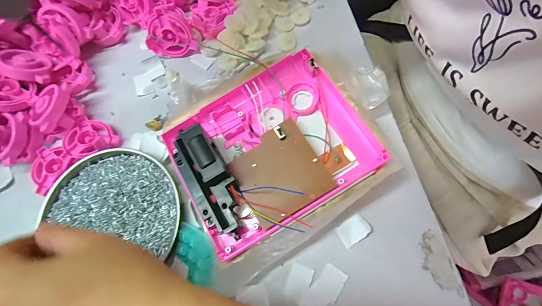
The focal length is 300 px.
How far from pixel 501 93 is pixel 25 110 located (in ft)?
1.432

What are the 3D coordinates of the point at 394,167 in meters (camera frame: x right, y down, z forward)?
(0.105, 0.012, 0.256)

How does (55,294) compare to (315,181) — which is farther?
(315,181)

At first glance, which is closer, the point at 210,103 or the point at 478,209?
the point at 210,103

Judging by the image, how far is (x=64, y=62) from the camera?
345 millimetres

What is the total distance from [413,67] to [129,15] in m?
0.356

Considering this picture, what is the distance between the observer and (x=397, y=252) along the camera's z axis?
10.63 inches

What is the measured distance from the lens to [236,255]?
0.793 ft

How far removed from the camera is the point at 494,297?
689 mm

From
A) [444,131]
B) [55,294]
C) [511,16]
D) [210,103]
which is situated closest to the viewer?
[55,294]

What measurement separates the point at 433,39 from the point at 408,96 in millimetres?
146

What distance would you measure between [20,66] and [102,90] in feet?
0.256

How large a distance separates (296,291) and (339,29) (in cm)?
28.9

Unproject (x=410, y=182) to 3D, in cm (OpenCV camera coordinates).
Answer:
(13.3, 2.8, 28.5)

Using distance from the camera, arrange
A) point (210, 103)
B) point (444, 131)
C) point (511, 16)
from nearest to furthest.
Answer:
point (511, 16) < point (210, 103) < point (444, 131)

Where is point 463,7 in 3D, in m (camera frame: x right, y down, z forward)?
(0.129, -0.097, 0.199)

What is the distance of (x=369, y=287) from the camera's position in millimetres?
263

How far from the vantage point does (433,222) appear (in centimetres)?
27.3

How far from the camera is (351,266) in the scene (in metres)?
0.270

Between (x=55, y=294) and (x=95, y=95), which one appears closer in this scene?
(x=55, y=294)

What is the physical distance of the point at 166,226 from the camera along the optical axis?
0.946 feet

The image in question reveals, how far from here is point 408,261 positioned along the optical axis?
0.266 m

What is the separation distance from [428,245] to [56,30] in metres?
0.435
